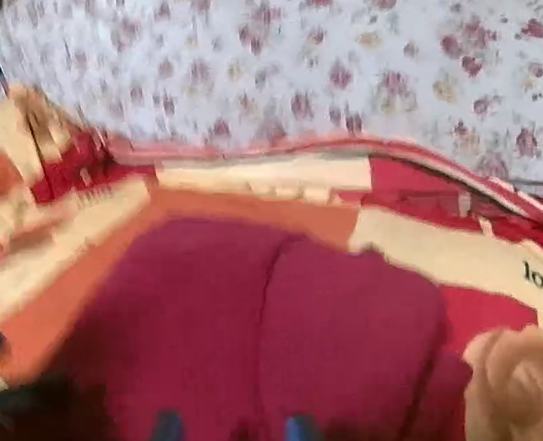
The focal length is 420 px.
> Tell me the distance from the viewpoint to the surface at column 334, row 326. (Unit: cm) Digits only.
18.6
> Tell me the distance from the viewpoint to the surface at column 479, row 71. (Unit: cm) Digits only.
40.3
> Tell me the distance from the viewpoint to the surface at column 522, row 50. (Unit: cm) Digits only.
38.3
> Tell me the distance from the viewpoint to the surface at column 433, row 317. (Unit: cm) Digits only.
19.0
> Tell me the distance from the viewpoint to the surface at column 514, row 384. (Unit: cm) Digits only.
21.2
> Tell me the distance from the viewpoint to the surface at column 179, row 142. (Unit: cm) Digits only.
56.8
